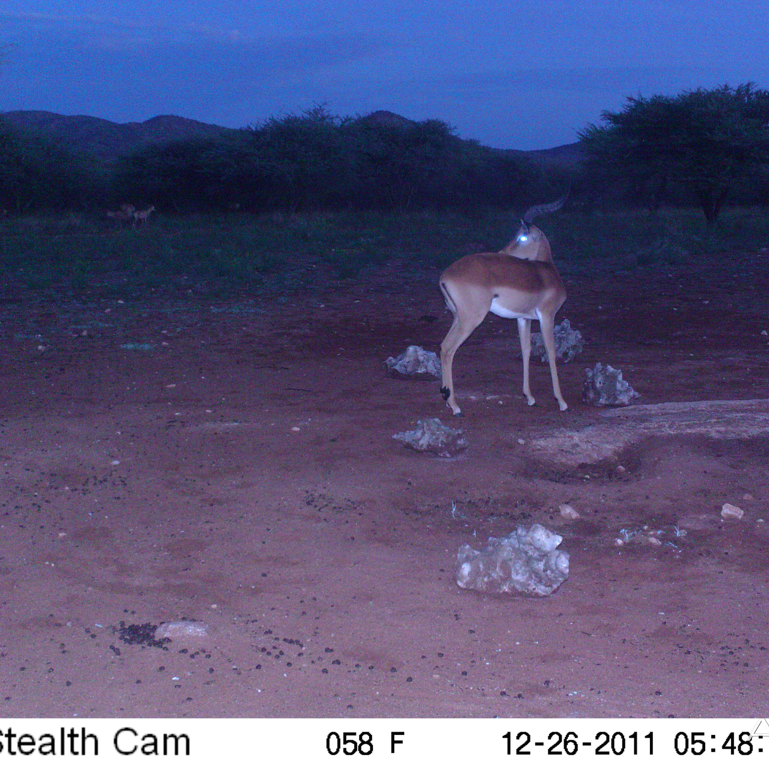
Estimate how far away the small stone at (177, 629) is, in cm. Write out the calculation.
Endpoints: (154, 632), (207, 627)
True span ≈ 22.6 cm
Apparent span = √((207 − 154)² + (632 − 627)²) = 53 px
Focal length ≈ 830 px
Distance from the camera = focal length × true span / apparent span = 830 × 22.6 / 53 = 353.9 cm
